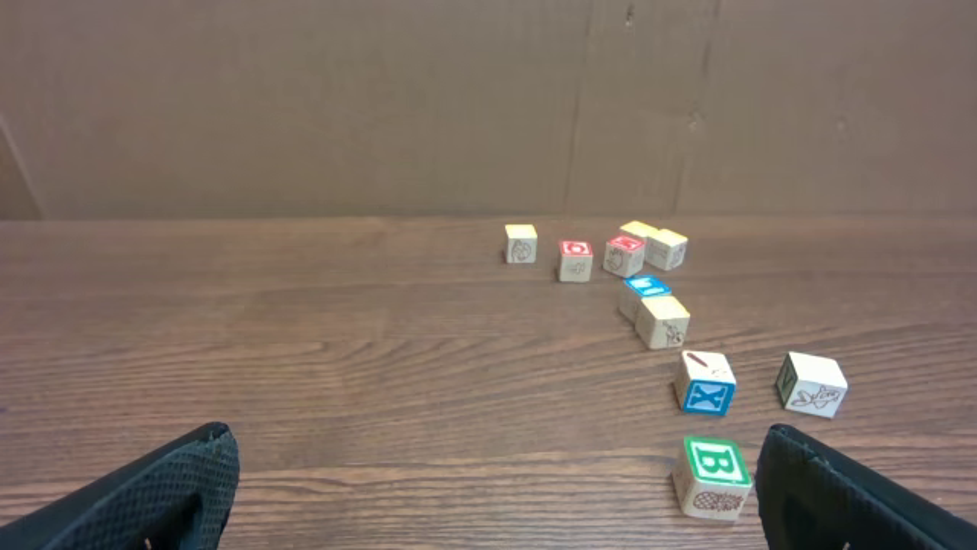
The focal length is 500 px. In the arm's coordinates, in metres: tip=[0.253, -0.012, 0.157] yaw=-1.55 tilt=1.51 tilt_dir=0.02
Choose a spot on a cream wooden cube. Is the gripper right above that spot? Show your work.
Cream wooden cube: at (663, 315)
Going straight down, the gripper lands: below the picture
Gap right in the picture: about 0.139 m
Gap up in the picture: about 0.256 m
Picture right, in the arm's axes = (cos(yaw), sin(yaw)) = (cos(-1.55), sin(-1.55)) = (0.021, -1.000)
Picture up, in the arm's axes = (-sin(yaw), cos(yaw)) = (1.000, 0.021)
Move = gap right * picture right + gap up * picture up = 0.139 * (0.021, -1.000) + 0.256 * (1.000, 0.021) = (0.259, -0.134) m
New position = tip + move = (0.253, -0.012) + (0.259, -0.134) = (0.512, -0.146) m
Distance to move = sqrt(0.259^2 + (-0.134)^2) = 0.292 m
Lined up (within 0.02 m)? 0.292 >= 0.02, so no
